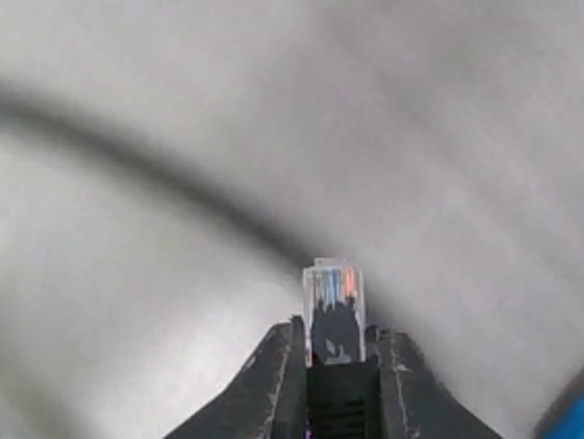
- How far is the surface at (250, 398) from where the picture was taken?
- 106 mm.
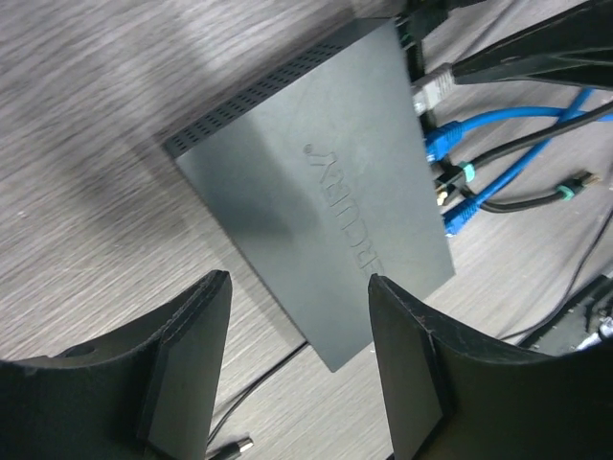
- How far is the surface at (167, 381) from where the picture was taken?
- 80 mm.
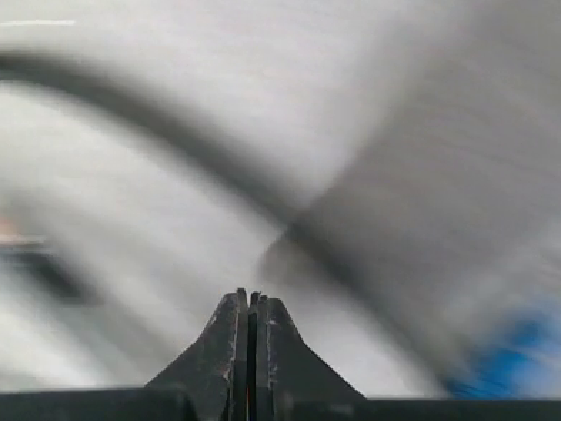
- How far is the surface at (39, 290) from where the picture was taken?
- 188 mm.
